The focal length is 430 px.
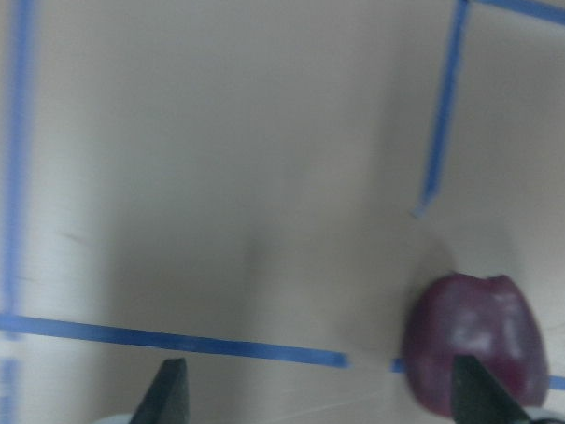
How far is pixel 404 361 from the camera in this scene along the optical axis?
10.48 inches

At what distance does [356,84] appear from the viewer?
0.24m

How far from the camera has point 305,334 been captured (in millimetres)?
257

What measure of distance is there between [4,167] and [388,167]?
0.684 feet

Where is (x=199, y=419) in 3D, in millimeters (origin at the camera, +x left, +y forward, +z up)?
(49, 253, -121)

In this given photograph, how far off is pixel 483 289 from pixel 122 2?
263 millimetres

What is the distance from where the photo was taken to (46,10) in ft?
0.72

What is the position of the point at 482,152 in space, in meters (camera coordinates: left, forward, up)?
(-0.120, 0.260, 0.036)

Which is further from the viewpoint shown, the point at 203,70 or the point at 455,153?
the point at 455,153

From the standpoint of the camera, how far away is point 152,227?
23.8cm

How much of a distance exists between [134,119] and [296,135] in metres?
0.09

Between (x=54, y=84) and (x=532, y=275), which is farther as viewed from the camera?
(x=532, y=275)

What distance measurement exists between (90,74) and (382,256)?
190 millimetres

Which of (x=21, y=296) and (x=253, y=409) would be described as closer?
(x=21, y=296)

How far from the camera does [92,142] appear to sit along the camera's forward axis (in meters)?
0.23

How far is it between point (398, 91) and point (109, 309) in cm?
20.4

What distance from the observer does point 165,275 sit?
242 millimetres

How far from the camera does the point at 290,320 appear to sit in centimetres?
25.5

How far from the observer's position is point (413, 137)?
0.832 ft

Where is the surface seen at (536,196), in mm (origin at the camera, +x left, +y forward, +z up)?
(-158, 268, 10)
